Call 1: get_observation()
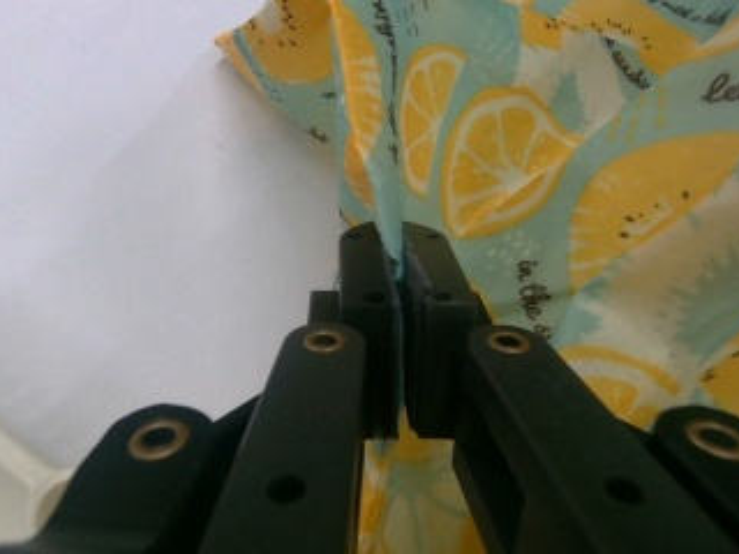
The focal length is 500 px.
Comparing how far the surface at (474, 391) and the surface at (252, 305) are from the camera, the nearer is the surface at (474, 391).
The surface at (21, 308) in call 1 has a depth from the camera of 15cm.
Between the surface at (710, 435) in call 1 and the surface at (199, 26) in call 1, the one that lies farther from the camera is the surface at (199, 26) in call 1.
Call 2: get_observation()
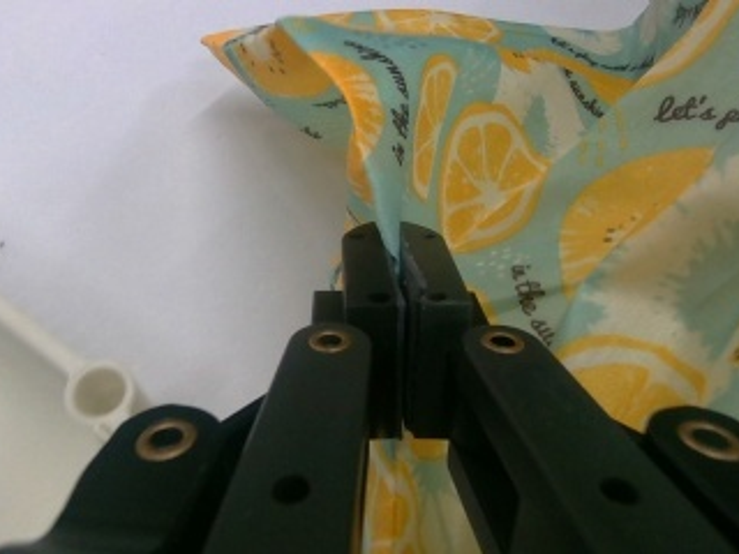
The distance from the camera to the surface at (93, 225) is 19cm.
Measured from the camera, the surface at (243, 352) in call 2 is 17cm away.
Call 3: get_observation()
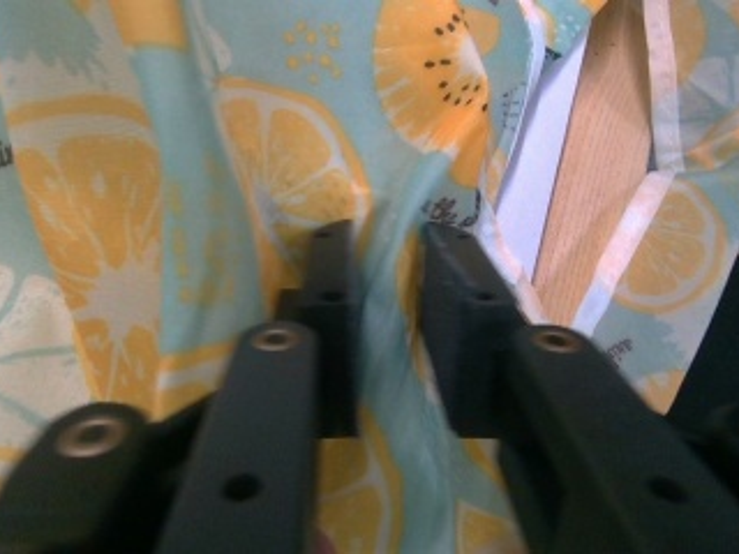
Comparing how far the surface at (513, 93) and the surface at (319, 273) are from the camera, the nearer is the surface at (319, 273).
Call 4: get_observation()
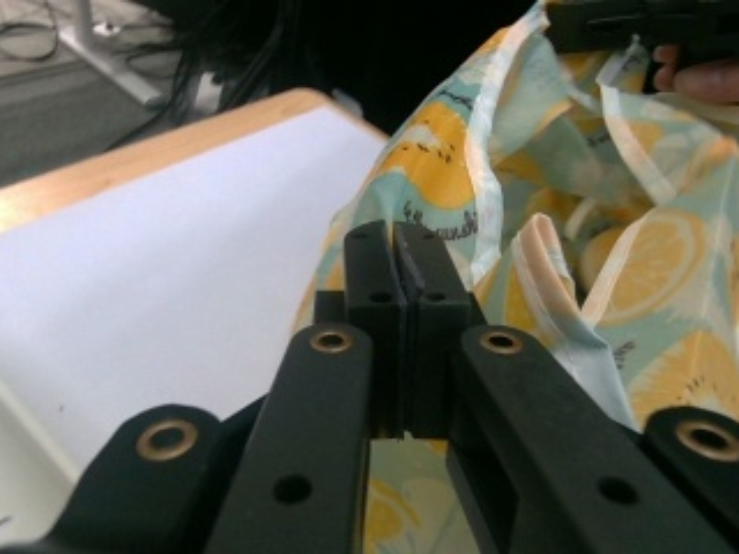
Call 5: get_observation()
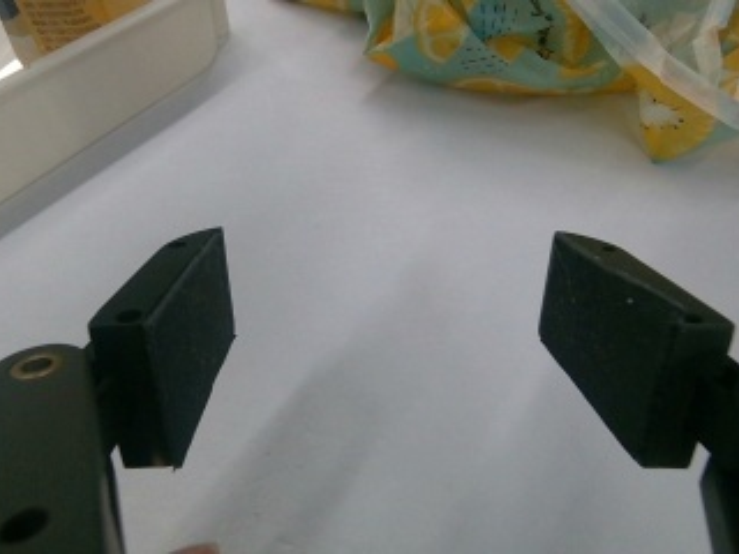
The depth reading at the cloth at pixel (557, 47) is 19cm.
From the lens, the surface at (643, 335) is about 8cm away.
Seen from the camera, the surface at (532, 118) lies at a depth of 21cm.
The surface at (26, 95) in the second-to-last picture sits 140cm from the camera.
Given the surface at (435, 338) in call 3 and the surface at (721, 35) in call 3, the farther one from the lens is the surface at (721, 35) in call 3.
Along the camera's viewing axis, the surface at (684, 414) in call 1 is 6cm out.
